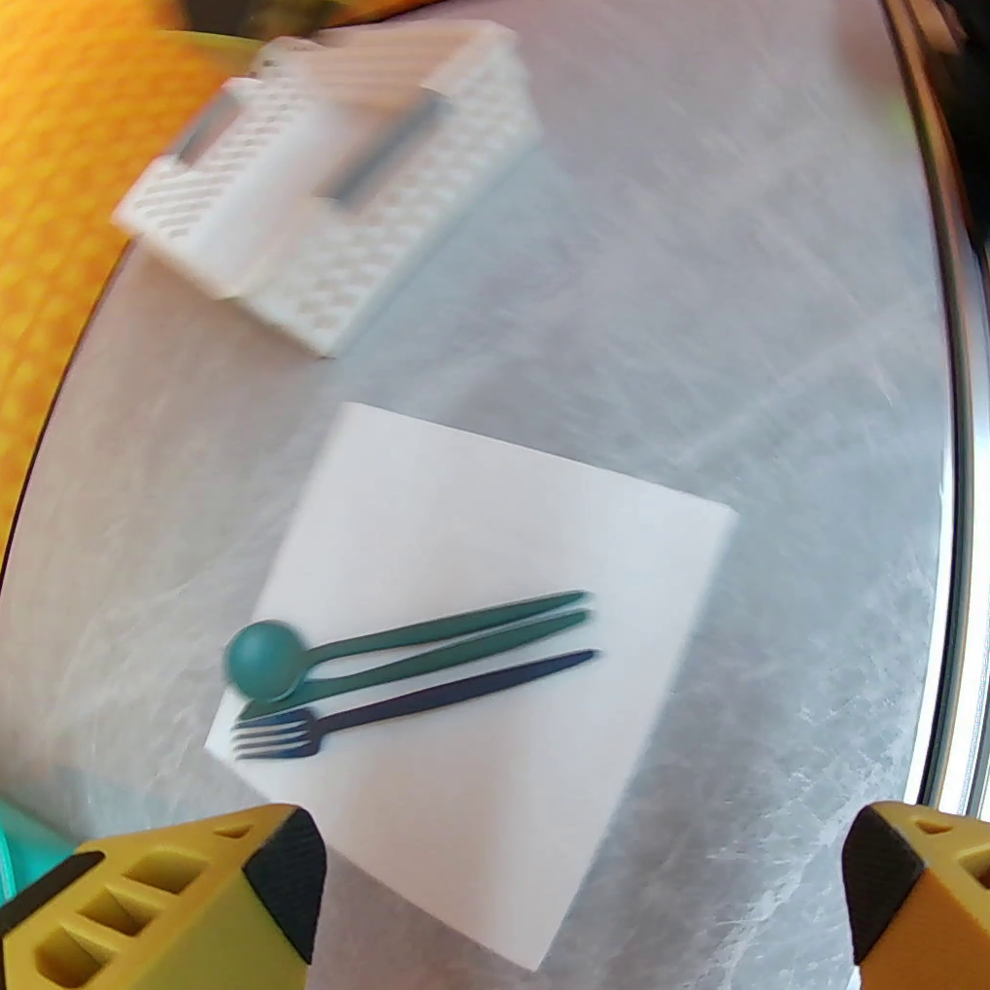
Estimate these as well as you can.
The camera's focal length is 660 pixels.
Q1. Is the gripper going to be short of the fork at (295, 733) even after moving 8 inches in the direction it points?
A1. no

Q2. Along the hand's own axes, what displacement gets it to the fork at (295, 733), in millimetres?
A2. It's 113 millimetres left, 129 millimetres down and 138 millimetres forward in the gripper's frame.

